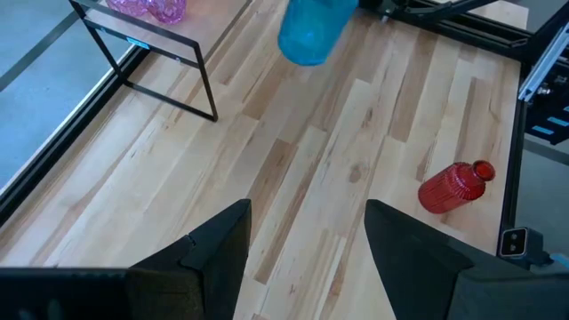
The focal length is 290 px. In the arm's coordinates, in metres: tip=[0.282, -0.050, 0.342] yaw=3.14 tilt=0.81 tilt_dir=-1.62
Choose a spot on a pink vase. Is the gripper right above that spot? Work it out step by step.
Pink vase: pixel (172, 16)
Where the gripper would land: (281, 281)
Offset right in the picture ≈ -0.167 m
Offset up in the picture ≈ 0.342 m
Picture right, in the arm's axes = (cos(yaw), sin(yaw)) = (cos(3.14), sin(3.14)) = (-1.000, 0.002)
Picture up, in the arm's axes = (-sin(yaw), cos(yaw)) = (-0.002, -1.000)
Move = offset right × picture right + offset up × picture up = -0.167 × (-1.000, 0.002) + 0.342 × (-0.002, -1.000) = (0.166, -0.342) m
Goal = tip + move = (0.282, -0.050) + (0.166, -0.342) = (0.448, -0.392) m
Length of the move = √(0.166² + (-0.342)²) = 0.380 m
Lined up (within 0.02 m)? 0.380 ≥ 0.02, so no
